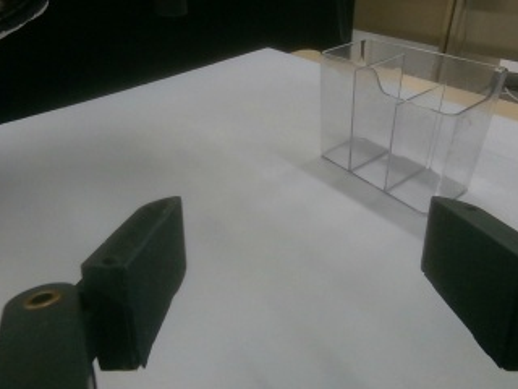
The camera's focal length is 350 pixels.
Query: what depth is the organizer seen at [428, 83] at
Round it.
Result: Close to 29 centimeters.
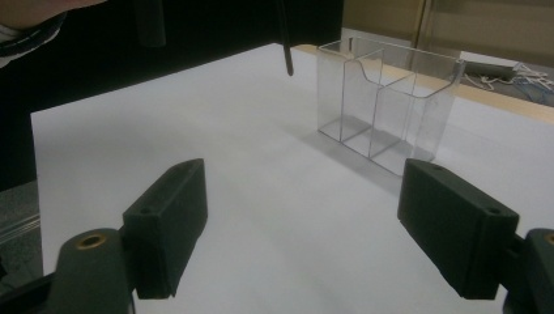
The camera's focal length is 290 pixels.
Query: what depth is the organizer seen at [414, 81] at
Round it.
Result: Close to 28 centimeters.
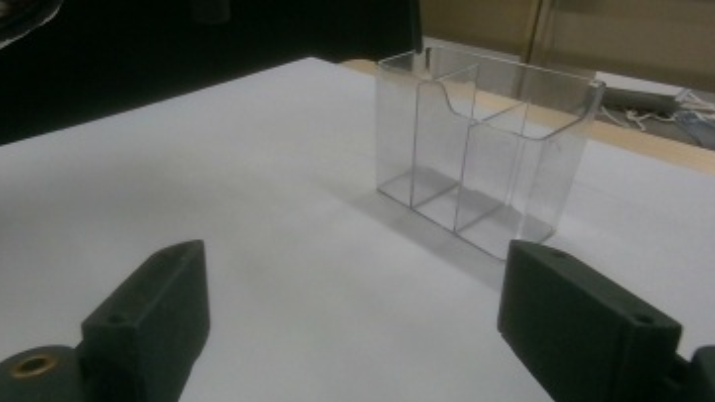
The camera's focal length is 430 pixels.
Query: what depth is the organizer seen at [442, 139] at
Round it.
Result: Close to 27 centimeters.
